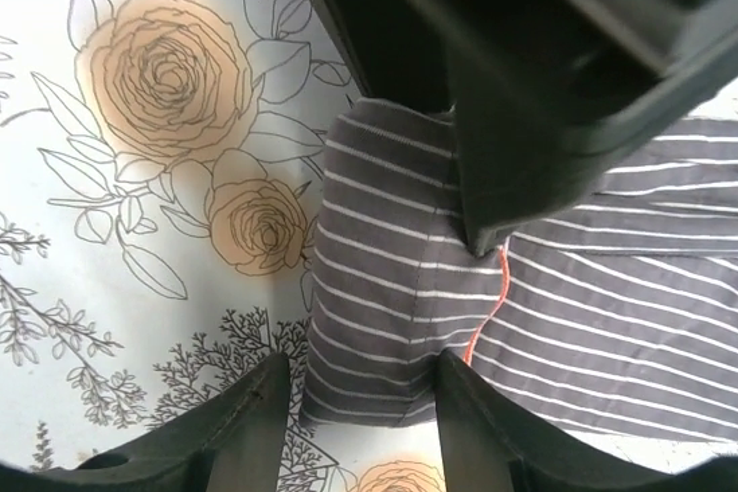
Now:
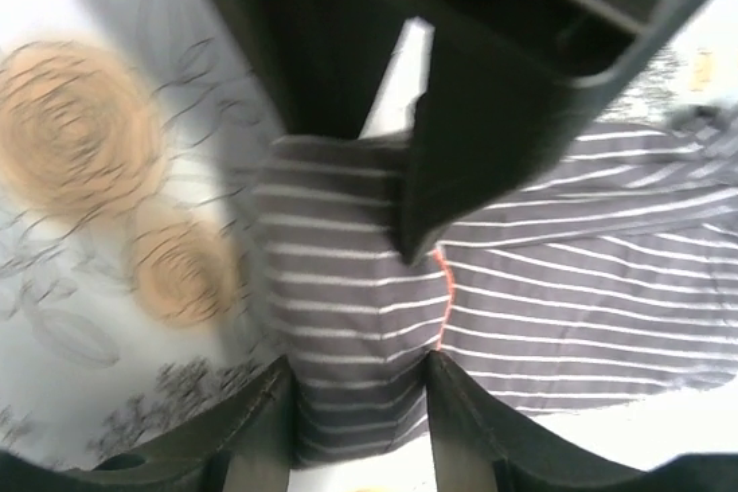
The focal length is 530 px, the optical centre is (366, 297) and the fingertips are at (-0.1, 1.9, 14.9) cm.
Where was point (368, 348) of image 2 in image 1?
[395, 325]
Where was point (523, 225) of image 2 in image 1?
[611, 232]
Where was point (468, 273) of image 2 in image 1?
[535, 272]
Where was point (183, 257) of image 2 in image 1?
[257, 211]
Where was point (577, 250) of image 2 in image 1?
[673, 269]
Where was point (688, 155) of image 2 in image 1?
out of view
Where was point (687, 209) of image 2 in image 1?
out of view
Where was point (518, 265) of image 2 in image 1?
[595, 274]
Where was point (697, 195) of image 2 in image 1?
out of view
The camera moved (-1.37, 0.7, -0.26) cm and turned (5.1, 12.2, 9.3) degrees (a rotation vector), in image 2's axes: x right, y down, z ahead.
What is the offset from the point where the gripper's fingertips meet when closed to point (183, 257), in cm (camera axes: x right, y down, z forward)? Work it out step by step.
Same point in image 1: (257, 211)
Lens distortion: small
With the camera's turn undone = (257, 211) rotated by (-5.1, -12.2, -9.3) degrees = (124, 284)
Parallax in x = 124 − 183 = -59 px
Pixels from centre = 124 − 366 = -242 px
Depth = (focal length × move right − pixels from centre × move ahead) / parallax = (530 × (-1.37) − (-242) × (-0.26)) / (-59) = (-726.1 − 62.92) / (-59) = -789.02 / (-59) = 13.4 cm
Right of the camera = (x − centre x) × depth / focal length = (183 − 366) × 13.4 / 530 = -4.6 cm
Down from the camera = (y − centre y) × depth / focal length = (257 − 297) × 13.4 / 530 = -1.0 cm
From the fingertips = (right, down, depth) − fingertips = (-4.6, -1.0, 13.4) − (-0.1, 1.9, 14.9) = (-4.5, -2.9, -1.5) cm
Between the fingers? no
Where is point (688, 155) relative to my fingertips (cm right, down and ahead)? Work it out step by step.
Same point in image 1: out of view, so can't triangulate
Depth by eye ≈ 19.5 cm
Right of the camera ≈ 12.0 cm
Down from the camera ≈ -5.3 cm
From the fingertips = (right, down, depth) − fingertips = (12.0, -5.3, 19.5) − (-0.1, 1.9, 14.9) = (12.1, -7.2, 4.6) cm
Between the fingers? no
